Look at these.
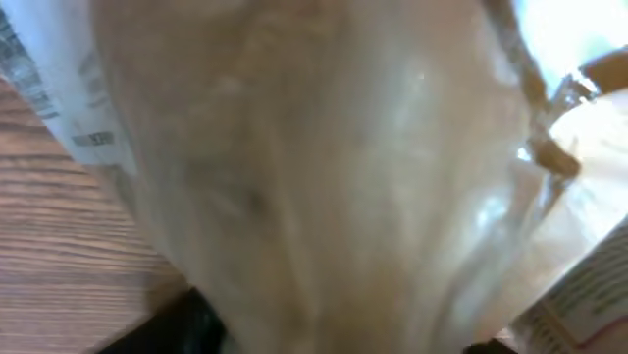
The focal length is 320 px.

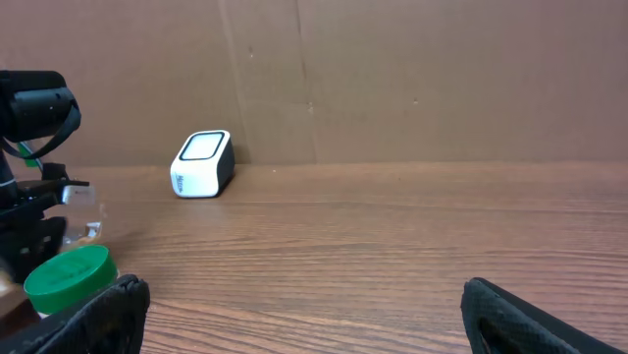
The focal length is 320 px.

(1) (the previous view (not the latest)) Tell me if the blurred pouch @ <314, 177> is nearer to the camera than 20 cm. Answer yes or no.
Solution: yes
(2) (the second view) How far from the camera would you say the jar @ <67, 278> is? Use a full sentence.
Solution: The z-distance from the camera to the jar @ <67, 278> is 27.6 cm.
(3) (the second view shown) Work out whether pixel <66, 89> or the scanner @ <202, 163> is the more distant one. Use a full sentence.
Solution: Between pixel <66, 89> and the scanner @ <202, 163>, the one lying at greater depth is the scanner @ <202, 163>.
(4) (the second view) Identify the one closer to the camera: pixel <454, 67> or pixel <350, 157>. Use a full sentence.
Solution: Looking at pixel <454, 67> and pixel <350, 157>, what sits nearer the lens is pixel <454, 67>.
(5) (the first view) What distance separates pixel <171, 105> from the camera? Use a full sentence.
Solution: From where the picture was taken, pixel <171, 105> is about 10.7 cm away.
